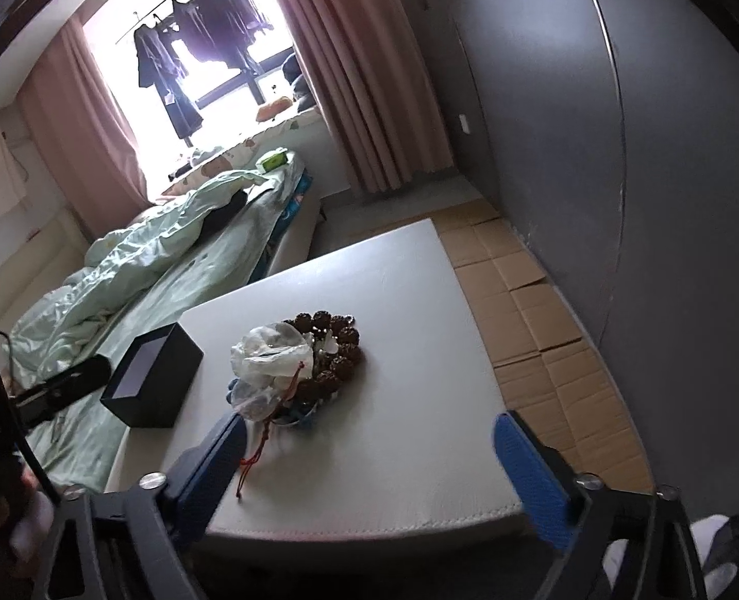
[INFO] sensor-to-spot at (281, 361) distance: 9.0 in.
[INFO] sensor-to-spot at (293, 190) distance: 52.1 in.
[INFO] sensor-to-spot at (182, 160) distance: 86.2 in.
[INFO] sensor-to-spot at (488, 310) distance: 33.7 in.
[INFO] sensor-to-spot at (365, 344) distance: 11.0 in.
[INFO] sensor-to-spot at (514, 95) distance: 25.4 in.
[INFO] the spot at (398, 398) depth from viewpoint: 8.7 in.
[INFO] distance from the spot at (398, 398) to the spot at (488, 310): 27.9 in.
